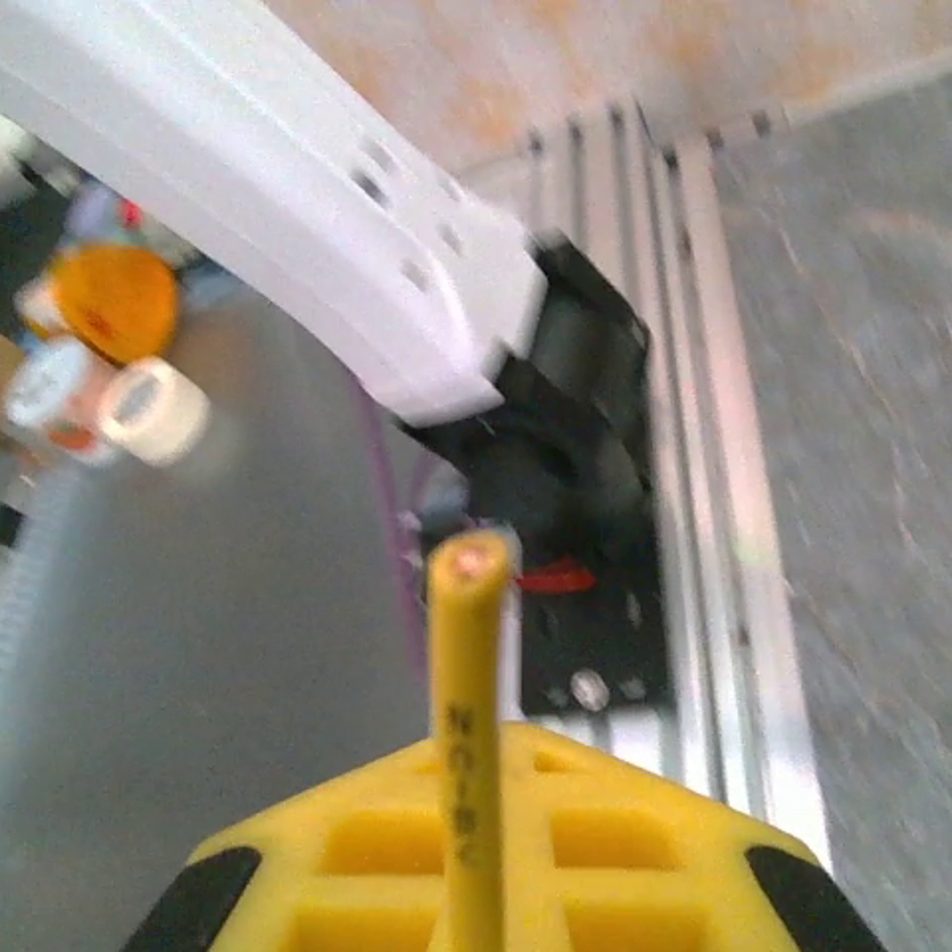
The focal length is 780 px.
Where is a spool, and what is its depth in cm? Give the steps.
Position in the image: (155, 415)
Opposite edges: (112, 384), (198, 442)
Size in pixels = √((198 - 112)² + (442 - 384)²) = 104 px
Real size ≈ 7.6 cm
Distance = focal length × real size / size in pixels = 780 × 7.6 / 104 = 57.0 cm
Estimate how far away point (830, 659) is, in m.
0.305
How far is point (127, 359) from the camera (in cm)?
58.7
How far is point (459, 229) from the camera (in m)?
0.236
